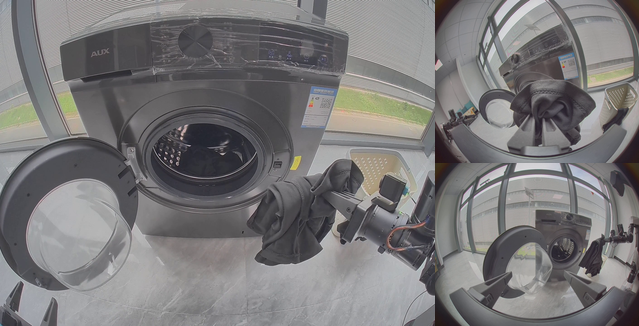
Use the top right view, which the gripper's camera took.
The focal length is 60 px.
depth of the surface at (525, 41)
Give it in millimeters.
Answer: about 866 mm
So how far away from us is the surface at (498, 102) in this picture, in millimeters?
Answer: about 401 mm
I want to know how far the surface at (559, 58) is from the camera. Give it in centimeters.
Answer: about 21.0 cm
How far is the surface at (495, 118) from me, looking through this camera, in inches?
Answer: about 15.7 in
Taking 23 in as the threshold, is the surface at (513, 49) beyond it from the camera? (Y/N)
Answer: Y
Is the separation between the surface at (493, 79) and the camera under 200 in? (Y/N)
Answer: Y
